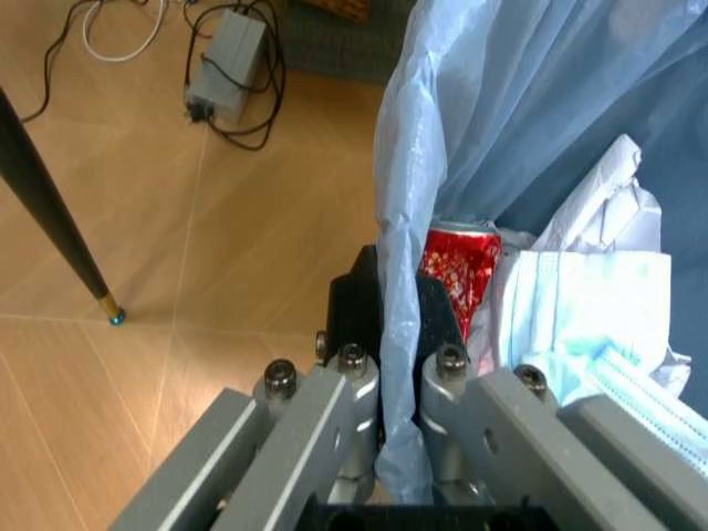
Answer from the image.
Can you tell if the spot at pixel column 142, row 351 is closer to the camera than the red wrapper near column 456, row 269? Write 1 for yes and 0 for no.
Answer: 0
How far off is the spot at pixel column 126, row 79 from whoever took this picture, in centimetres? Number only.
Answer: 97.5
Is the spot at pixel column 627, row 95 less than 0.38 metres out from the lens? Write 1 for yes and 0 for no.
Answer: 1
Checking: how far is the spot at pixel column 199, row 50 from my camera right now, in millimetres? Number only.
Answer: 1033
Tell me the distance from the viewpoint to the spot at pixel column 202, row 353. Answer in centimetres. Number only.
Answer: 79.2
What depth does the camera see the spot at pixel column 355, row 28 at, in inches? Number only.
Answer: 39.2
